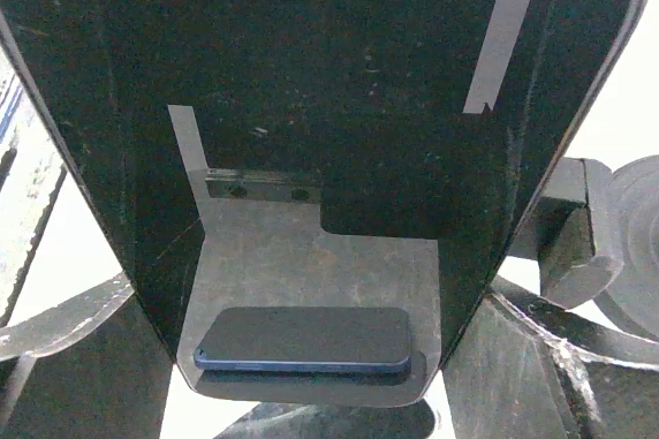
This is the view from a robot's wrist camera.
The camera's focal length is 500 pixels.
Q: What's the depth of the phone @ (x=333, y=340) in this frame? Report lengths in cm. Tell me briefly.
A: Looking through the camera, the phone @ (x=333, y=340) is about 11.4 centimetres away.
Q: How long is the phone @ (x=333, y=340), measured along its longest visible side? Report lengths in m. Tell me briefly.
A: The longest visible dimension of the phone @ (x=333, y=340) is 0.049 metres.
